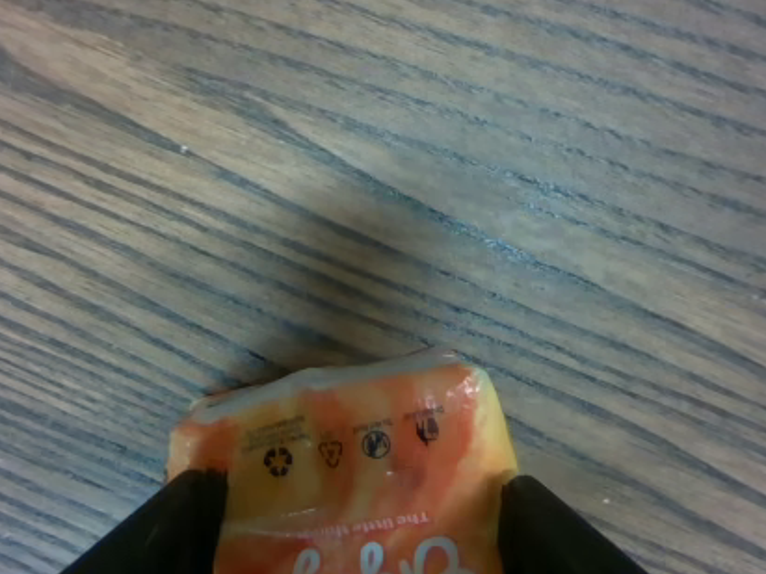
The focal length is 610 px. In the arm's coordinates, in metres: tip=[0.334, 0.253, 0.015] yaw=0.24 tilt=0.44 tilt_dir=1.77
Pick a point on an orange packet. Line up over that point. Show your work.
Orange packet: pixel (361, 452)
Where the gripper would land: (361, 504)
Gap right in the image ~ 0.000 m
Gap up in the image ~ 0.008 m
Image right, in the arm's axes = (cos(yaw), sin(yaw)) = (cos(0.24), sin(0.24)) = (0.971, 0.238)
Image up, in the arm's axes = (-sin(yaw), cos(yaw)) = (-0.238, 0.971)
Move = gap right * image right + gap up * image up = 0.000 * (0.971, 0.238) + 0.008 * (-0.238, 0.971) = (-0.002, 0.008) m
Target = tip + move = (0.334, 0.253) + (-0.002, 0.008) = (0.332, 0.261) m
Distance to move = sqrt((-0.002)**2 + 0.008**2) = 0.008 m
Lined up to begin with (within 0.02 m)? 0.008 < 0.02, so yes
